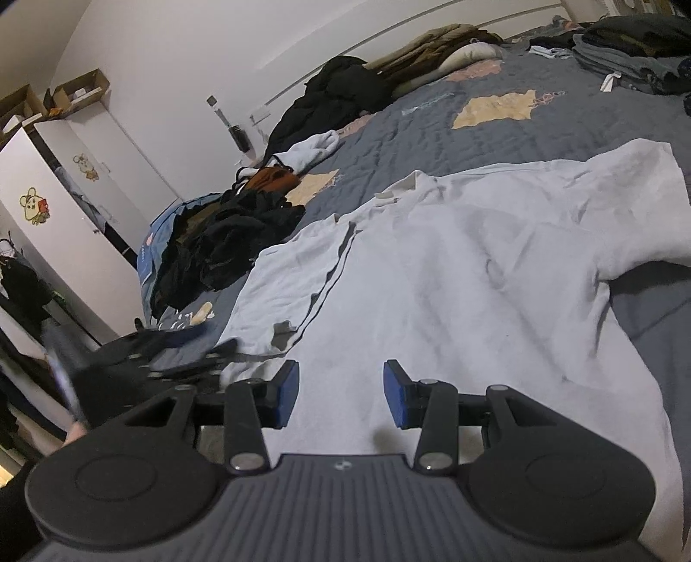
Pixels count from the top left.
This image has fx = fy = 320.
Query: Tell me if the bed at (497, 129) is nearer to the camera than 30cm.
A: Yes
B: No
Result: B: No
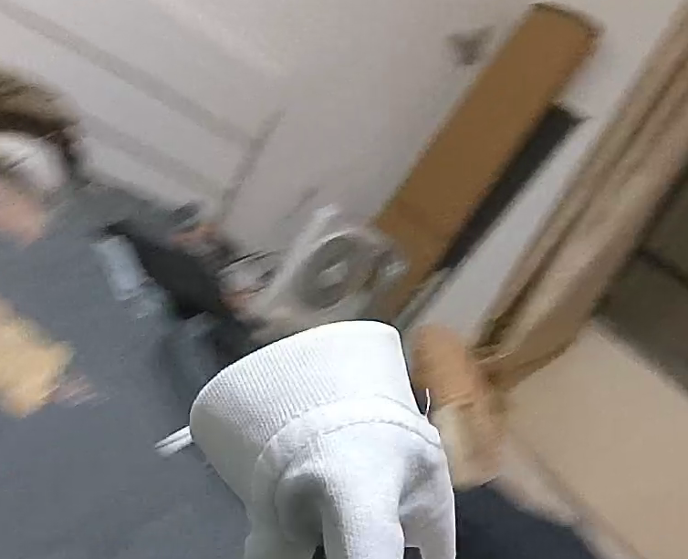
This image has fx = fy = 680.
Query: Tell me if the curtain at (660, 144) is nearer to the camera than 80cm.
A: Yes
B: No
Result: B: No
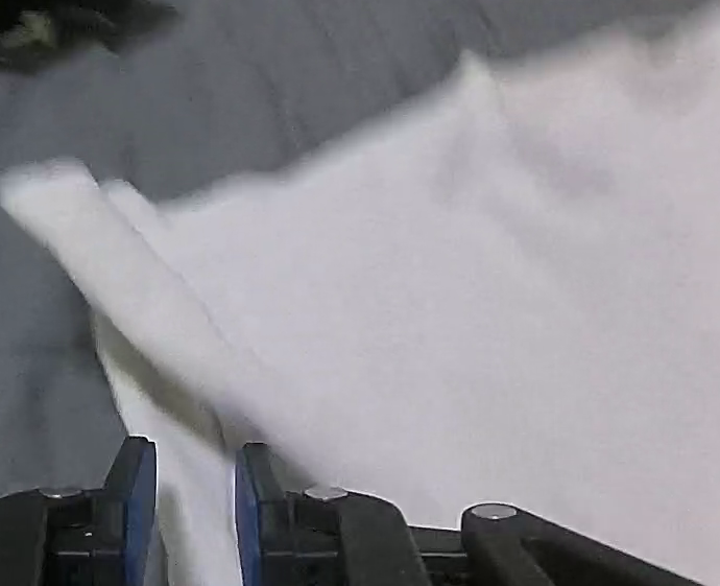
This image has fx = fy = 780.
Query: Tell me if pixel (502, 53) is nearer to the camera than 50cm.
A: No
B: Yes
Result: B: Yes
